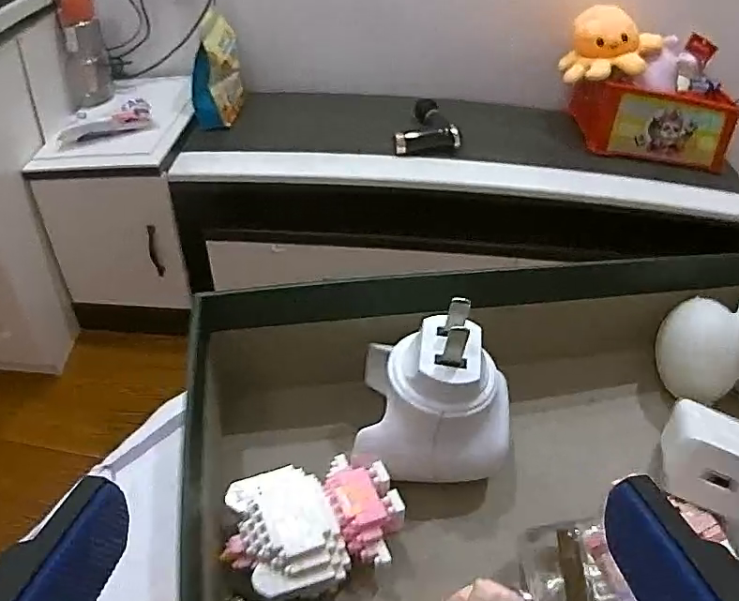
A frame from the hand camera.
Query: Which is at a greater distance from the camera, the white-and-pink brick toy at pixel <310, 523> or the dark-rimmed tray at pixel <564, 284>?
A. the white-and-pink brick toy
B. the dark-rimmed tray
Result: B.
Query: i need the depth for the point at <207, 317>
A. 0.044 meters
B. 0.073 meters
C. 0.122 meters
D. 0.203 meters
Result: D.
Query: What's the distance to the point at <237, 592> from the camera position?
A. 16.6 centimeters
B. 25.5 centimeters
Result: A.
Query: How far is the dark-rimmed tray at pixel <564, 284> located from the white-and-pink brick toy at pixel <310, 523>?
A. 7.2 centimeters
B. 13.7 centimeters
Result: B.
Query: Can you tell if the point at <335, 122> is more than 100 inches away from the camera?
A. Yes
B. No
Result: B.
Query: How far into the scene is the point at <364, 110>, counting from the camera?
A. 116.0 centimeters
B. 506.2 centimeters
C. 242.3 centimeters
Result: A.
